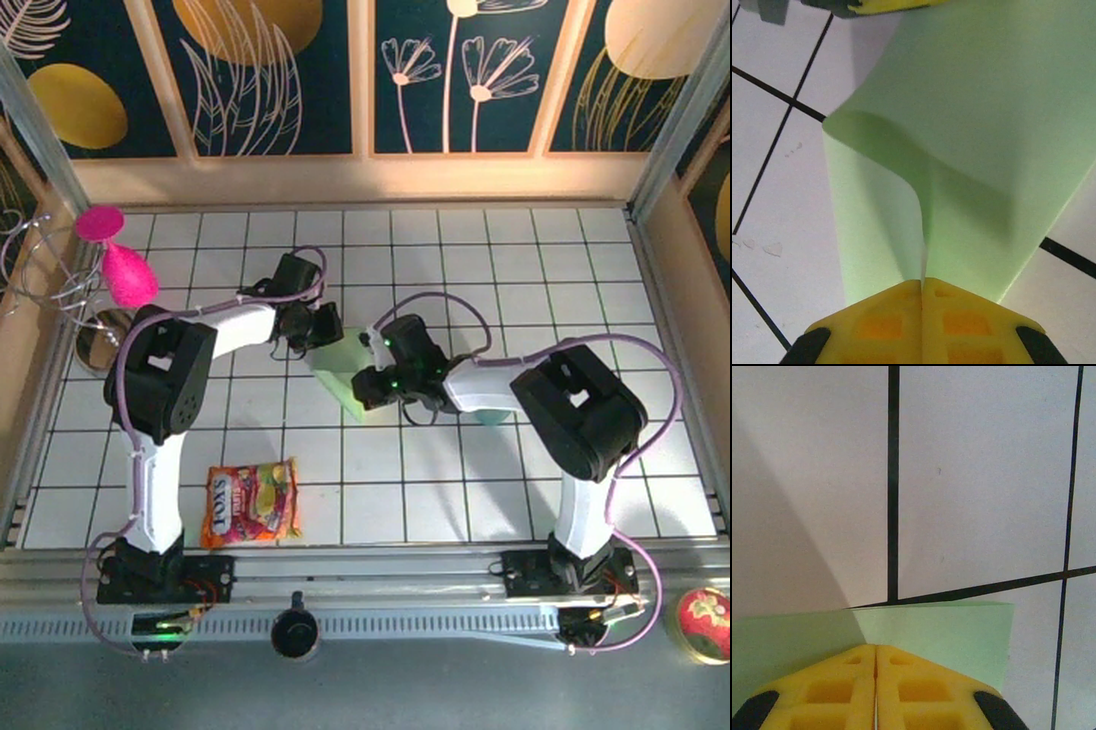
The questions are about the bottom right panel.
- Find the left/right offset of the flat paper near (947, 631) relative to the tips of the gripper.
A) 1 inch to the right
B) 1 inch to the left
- A)
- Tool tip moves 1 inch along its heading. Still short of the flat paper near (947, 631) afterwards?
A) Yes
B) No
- B)
